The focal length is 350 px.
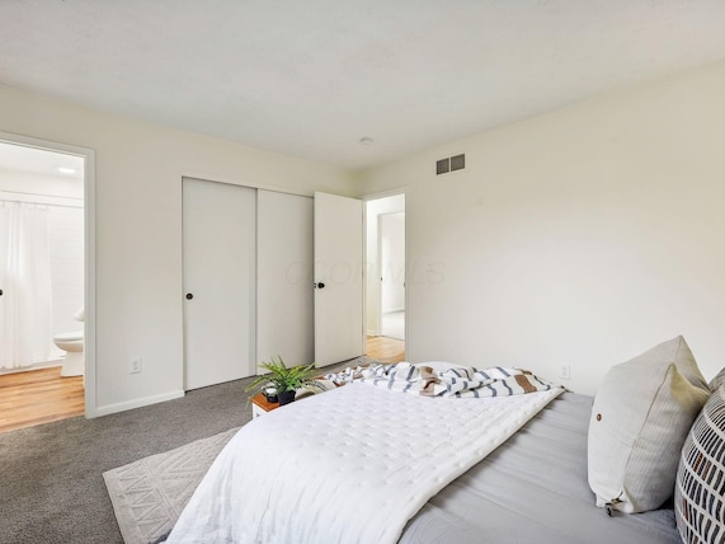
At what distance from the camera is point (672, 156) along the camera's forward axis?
91.6 inches

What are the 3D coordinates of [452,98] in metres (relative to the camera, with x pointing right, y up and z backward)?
(0.69, 1.32, -2.63)

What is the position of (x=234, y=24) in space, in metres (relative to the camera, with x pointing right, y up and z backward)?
(-0.67, 1.30, -1.82)

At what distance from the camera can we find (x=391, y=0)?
1650 mm

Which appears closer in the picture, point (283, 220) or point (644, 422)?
point (644, 422)

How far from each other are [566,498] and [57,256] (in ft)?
17.8

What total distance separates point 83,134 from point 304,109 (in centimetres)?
175

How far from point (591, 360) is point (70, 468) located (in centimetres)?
358

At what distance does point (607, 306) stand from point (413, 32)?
7.65 feet

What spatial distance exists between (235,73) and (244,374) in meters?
2.85

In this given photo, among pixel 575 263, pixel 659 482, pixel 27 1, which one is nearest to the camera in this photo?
pixel 659 482

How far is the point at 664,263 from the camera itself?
236 cm

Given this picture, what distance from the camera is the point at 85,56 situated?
2101 millimetres

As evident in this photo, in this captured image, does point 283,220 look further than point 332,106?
Yes

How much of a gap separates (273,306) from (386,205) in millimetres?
3018

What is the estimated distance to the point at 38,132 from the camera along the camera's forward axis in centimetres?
257

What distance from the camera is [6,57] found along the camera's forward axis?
2.12 meters

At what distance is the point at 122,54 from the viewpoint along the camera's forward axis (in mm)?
2070

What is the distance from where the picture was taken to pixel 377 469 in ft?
3.32

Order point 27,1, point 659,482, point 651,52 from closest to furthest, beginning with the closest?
point 659,482, point 27,1, point 651,52

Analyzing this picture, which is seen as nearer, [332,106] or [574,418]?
[574,418]

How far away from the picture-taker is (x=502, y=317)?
317cm

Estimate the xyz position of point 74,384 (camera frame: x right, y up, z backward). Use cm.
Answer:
(-301, -117, -363)
